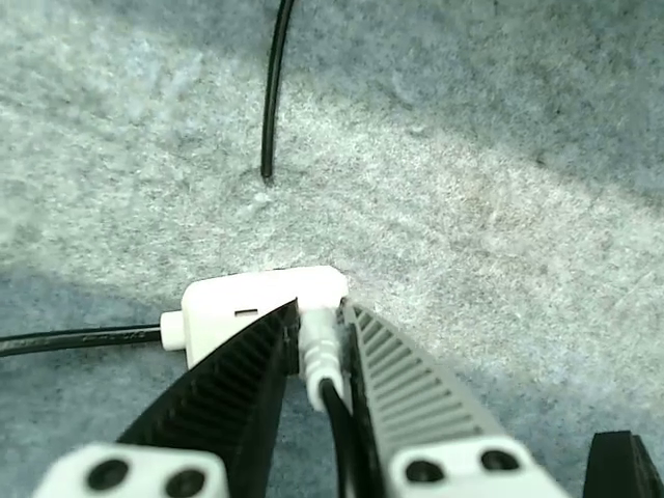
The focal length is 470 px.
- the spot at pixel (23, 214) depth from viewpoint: 148 millimetres
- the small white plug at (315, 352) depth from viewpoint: 119 millimetres
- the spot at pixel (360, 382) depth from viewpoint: 105 millimetres
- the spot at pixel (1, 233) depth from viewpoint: 149 millimetres
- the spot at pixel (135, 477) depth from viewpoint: 71 millimetres
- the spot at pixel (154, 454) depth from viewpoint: 75 millimetres
